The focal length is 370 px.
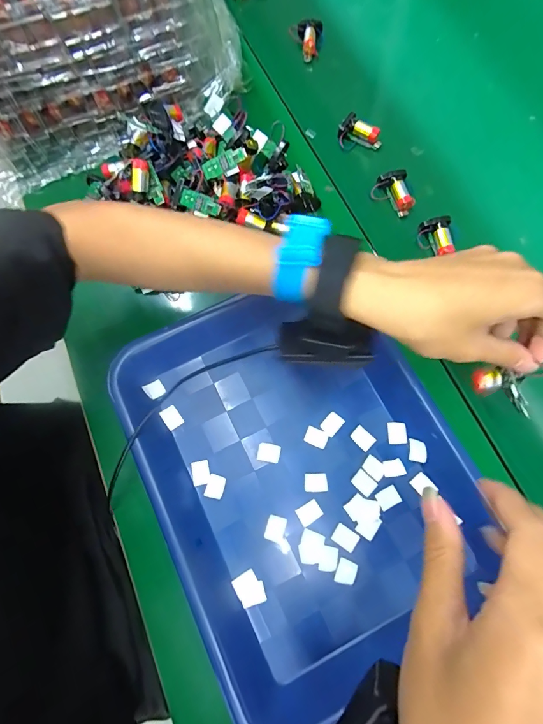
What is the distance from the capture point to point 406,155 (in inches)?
17.37

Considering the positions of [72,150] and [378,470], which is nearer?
[378,470]

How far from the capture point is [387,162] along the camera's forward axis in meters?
0.441

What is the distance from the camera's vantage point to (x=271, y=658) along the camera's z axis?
0.298 meters

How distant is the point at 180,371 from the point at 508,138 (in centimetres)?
47.6

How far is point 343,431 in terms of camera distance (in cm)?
34.6

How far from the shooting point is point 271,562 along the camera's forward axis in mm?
315

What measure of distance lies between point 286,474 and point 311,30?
22.18 inches

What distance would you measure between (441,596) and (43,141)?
21.01 inches

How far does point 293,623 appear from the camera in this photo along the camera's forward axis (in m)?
0.306

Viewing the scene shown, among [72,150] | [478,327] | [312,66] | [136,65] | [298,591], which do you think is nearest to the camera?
[478,327]

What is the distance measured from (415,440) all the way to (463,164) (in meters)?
0.344

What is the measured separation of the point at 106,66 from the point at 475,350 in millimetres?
413

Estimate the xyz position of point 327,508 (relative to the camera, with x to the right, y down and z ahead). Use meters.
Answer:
(0.049, 0.129, 0.326)

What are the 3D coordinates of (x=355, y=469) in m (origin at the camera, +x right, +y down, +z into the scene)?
(0.076, 0.098, 0.335)

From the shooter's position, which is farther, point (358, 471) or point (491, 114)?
point (491, 114)

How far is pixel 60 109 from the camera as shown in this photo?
41.0 centimetres

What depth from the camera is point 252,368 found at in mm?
363

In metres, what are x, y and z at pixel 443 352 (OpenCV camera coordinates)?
(0.109, -0.006, 0.234)

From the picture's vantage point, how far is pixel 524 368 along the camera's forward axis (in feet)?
0.838

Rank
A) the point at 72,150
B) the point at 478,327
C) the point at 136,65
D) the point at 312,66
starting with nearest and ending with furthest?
the point at 478,327 → the point at 136,65 → the point at 72,150 → the point at 312,66

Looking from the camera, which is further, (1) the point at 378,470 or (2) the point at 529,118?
(2) the point at 529,118

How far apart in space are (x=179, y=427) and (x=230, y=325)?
110 millimetres
